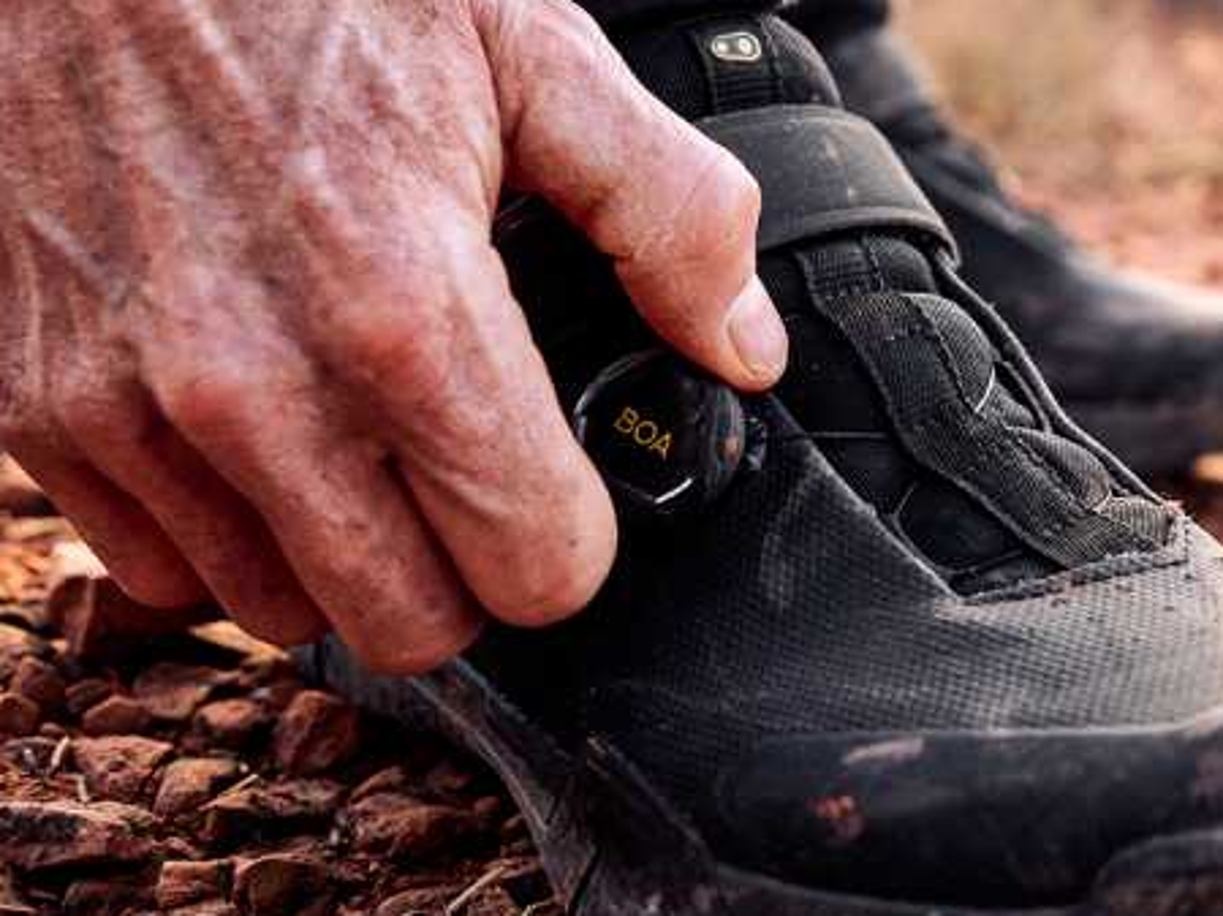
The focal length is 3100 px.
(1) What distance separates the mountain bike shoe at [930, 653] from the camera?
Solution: Somewhere near 52.5 cm.
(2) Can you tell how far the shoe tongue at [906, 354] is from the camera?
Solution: I'd say 56.1 cm.
